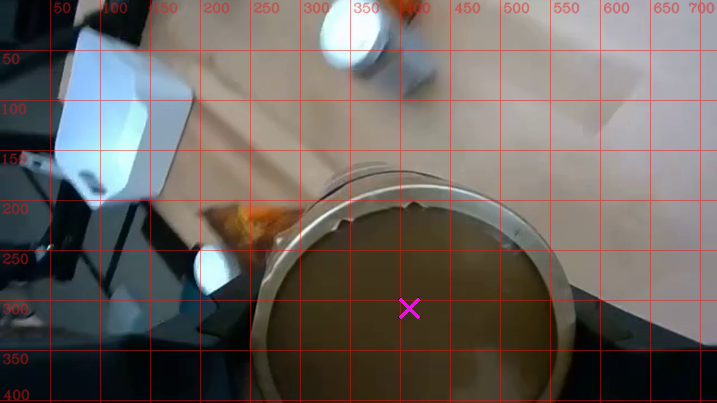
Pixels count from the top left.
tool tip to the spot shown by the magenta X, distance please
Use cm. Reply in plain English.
I'd put it at 3.7 cm.
